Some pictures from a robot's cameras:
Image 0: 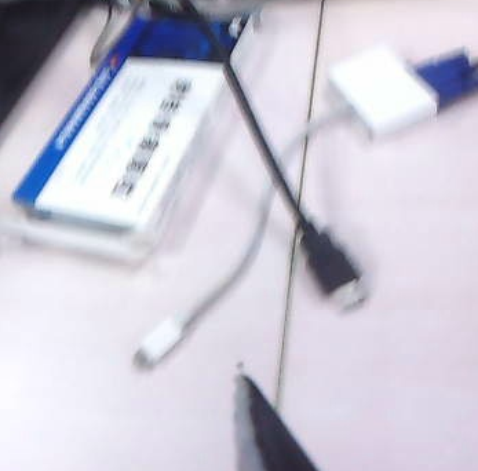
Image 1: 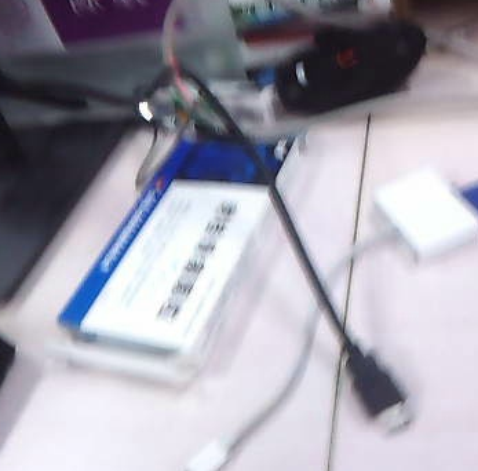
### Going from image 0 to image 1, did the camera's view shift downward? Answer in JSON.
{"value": "no"}

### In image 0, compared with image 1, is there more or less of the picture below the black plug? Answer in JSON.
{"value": "more"}

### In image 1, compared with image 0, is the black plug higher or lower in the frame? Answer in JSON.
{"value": "lower"}

